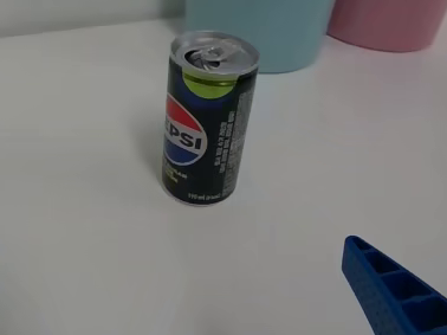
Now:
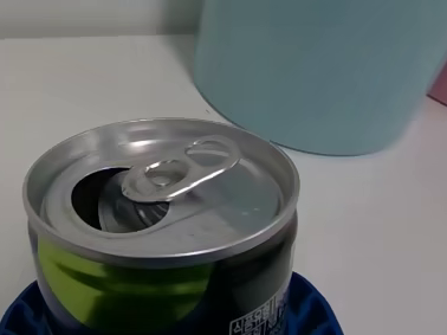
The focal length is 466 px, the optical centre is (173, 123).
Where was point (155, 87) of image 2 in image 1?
[163, 48]
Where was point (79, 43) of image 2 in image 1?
[109, 28]
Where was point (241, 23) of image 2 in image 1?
[210, 0]
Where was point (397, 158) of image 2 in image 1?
[313, 70]
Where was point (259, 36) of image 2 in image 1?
[221, 6]
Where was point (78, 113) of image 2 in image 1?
[120, 65]
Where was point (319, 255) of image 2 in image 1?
[266, 115]
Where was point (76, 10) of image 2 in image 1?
[104, 7]
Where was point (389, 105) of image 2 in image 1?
[300, 37]
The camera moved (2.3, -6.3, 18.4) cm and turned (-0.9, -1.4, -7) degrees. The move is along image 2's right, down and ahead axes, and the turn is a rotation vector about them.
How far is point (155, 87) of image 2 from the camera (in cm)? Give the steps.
Same point in image 1: (163, 48)
Lens distortion: small
Corrected for the turn = (163, 48) rotated by (0.9, 1.4, 7) degrees = (184, 41)
Parallax in y = 41 − 87 = -46 px
Pixels from centre = 41 − 123 = -82 px
Depth = (focal length × move down − pixels from centre × move ahead) ÷ parallax = (466 × (-6.3) − (-82) × 18.4) ÷ (-46) = (-2935.8 − (-1508.8)) ÷ (-46) = -1427 ÷ (-46) = 31.0 cm
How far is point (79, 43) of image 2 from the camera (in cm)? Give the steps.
Same point in image 1: (109, 28)
Lens distortion: small
Corrected for the turn = (109, 28) rotated by (0.9, 1.4, 7) degrees = (133, 14)
Parallax in x = 133 − 79 = 54 px
Pixels from centre = 133 − 173 = -40 px
Depth = (focal length × move right − pixels from centre × move ahead) ÷ parallax = (466 × 2.3 − (-40) × 18.4) ÷ 54 = (1071.8 − (-736)) ÷ 54 = 1807.8 ÷ 54 = 33.5 cm
